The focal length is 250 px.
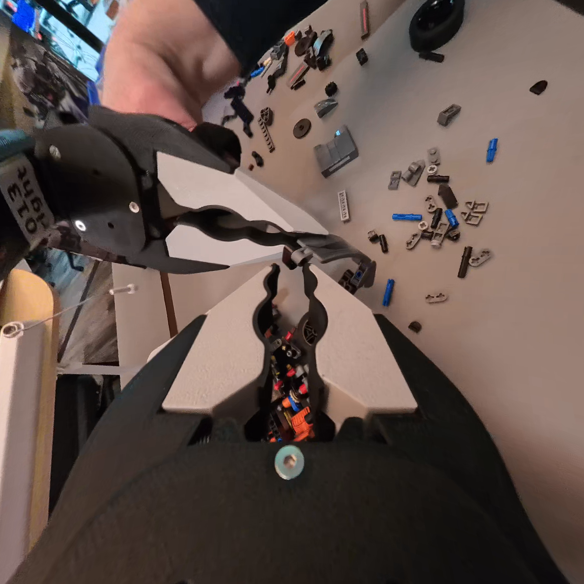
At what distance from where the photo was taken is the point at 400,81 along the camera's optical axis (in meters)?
0.24

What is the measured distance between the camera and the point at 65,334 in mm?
2564

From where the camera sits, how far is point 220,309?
97 millimetres

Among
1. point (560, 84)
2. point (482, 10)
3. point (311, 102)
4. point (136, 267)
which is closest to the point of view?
point (560, 84)

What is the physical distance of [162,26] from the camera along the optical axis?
15.0cm

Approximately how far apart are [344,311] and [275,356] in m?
0.15

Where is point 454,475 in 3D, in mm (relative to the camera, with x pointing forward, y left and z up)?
(51, -34, -38)

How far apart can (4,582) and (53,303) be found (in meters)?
0.19

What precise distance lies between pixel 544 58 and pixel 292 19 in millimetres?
190

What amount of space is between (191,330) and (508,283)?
0.21 metres

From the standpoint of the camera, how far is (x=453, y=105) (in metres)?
0.21

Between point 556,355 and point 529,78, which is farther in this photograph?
point 529,78

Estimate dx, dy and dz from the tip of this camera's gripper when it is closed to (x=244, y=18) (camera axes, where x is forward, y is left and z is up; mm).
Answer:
(6, 31, 161)

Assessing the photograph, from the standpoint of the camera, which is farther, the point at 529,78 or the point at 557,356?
the point at 529,78

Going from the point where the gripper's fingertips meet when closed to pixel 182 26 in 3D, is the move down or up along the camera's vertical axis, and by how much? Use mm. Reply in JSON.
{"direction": "up", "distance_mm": 149}

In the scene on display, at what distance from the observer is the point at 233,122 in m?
0.38

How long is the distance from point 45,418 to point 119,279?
0.37m

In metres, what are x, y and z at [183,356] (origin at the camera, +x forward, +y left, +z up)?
(0.077, 0.034, -0.020)

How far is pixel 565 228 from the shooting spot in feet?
0.53

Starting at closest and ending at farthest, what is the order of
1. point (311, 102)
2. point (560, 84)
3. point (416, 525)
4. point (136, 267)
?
point (416, 525)
point (560, 84)
point (311, 102)
point (136, 267)

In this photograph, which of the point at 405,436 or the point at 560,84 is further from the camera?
the point at 560,84

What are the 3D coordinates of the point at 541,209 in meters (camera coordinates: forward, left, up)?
(0.171, -0.174, 0.057)

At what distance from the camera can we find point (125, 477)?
1.98 inches

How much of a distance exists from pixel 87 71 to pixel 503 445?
432.8 centimetres

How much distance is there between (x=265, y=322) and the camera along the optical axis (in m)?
0.10

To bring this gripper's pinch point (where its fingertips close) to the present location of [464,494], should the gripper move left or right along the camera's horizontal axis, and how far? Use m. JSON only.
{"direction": "right", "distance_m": 0.032}

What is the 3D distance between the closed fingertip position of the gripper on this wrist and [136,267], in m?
0.44
